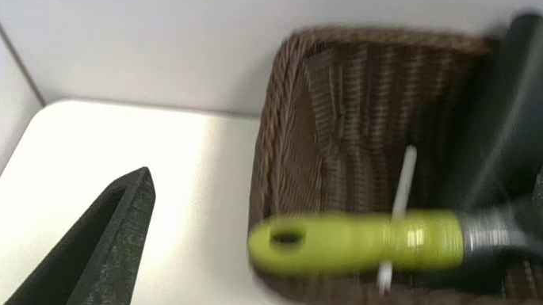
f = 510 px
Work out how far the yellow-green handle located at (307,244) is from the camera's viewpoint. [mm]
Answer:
roughly 243mm
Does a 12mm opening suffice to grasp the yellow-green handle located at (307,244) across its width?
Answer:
nope
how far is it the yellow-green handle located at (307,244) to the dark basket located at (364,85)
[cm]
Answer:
roughly 16.7cm
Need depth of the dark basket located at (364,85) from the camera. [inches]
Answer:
roughly 14.5in
